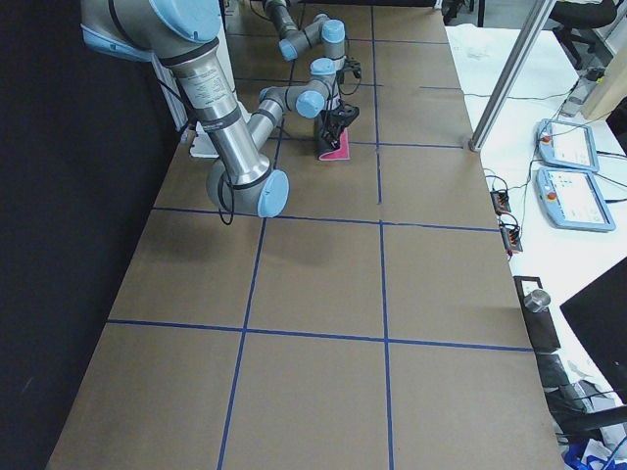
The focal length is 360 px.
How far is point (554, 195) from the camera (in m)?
1.382
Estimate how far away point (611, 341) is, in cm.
85.8
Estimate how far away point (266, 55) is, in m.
1.835
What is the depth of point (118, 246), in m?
1.246
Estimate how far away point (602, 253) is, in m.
1.293
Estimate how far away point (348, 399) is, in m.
0.919
